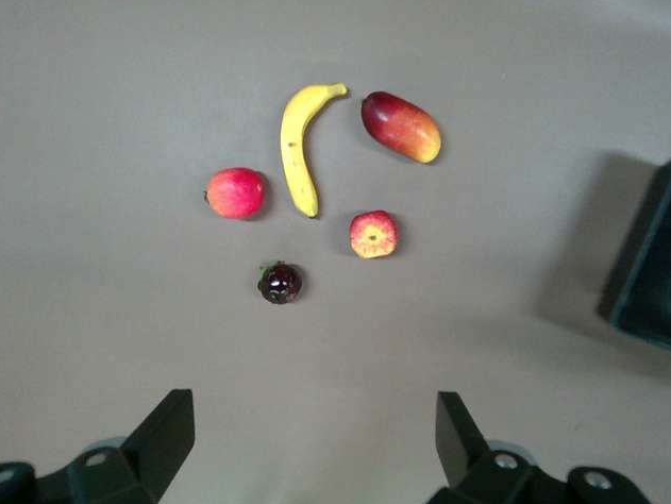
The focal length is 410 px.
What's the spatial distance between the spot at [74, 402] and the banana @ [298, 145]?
596 mm

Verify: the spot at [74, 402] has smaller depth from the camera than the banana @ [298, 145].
nope

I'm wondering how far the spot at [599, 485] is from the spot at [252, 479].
722 mm

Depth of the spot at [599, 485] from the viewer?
91 mm

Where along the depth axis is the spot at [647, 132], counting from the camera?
551 mm

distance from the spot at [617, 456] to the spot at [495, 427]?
186 mm

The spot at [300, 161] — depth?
581 mm

